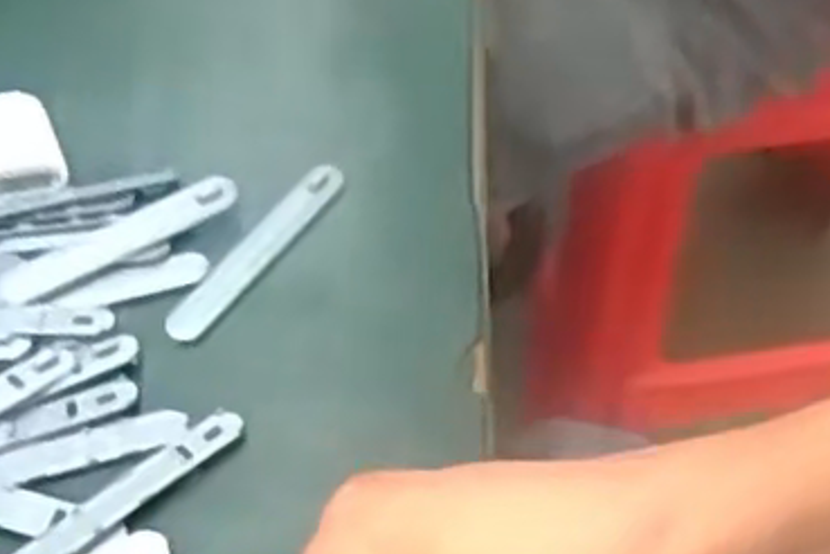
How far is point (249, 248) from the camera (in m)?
0.517
